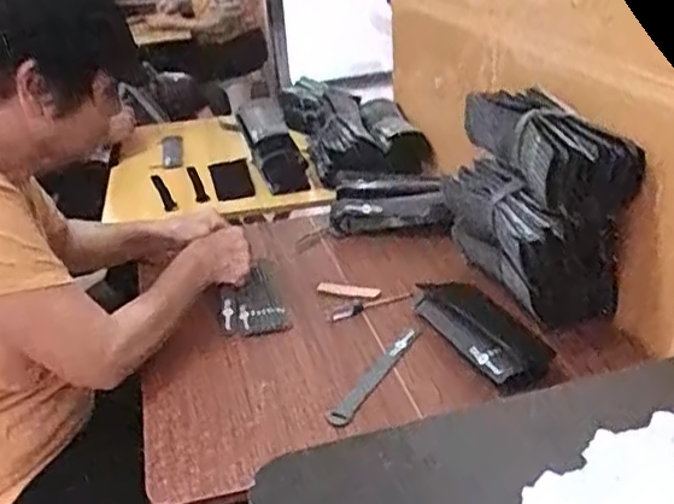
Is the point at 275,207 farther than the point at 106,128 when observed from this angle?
Yes

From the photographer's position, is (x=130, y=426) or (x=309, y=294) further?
(x=309, y=294)

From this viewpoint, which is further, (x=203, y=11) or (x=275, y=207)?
(x=203, y=11)

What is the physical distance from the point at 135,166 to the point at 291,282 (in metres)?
0.681

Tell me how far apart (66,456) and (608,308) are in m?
0.681

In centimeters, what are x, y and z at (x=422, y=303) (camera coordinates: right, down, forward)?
(11.1, 6.6, 92.2)

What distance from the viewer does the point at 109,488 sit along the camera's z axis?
893 mm

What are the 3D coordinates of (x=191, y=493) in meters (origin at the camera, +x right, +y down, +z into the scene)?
(-0.140, 0.233, 0.684)

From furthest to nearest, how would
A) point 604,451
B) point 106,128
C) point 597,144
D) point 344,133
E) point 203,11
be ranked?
point 203,11 > point 344,133 > point 106,128 > point 597,144 > point 604,451

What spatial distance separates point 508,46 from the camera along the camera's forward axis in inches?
71.38

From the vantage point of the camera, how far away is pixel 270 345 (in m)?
0.906

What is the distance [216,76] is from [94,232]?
71.40 inches

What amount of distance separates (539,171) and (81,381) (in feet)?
1.877

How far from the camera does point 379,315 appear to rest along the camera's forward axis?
3.104ft

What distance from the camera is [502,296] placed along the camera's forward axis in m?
0.882

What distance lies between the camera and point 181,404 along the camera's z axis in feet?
2.568

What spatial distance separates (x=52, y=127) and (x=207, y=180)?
61.4cm

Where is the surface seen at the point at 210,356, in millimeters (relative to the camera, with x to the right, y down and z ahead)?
(-156, 129, 877)

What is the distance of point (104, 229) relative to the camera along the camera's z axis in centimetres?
113.0

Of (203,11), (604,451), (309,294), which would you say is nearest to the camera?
(604,451)

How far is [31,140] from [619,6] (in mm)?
1660

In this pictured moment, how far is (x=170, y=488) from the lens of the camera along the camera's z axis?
2.278 ft

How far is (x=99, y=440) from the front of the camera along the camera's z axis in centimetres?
87.0
